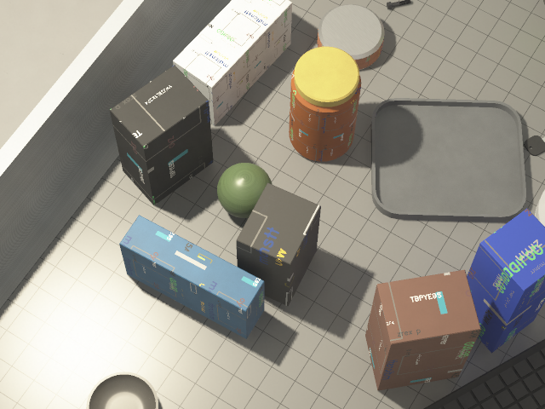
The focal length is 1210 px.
Input: Not the pixel distance, the real one: how far is the jar near (x=324, y=103) from the key near (x=535, y=145) (metres)? No need to be exact.
Output: 0.3m
Input: What's the distance from my viewpoint to the key near (x=535, y=145) (metres)? No need to be exact.
Output: 1.5m
Input: Determine whether the box near (x=193, y=276) is located at a distance greater than 0.8m from the camera. (Y/N)
Output: Y
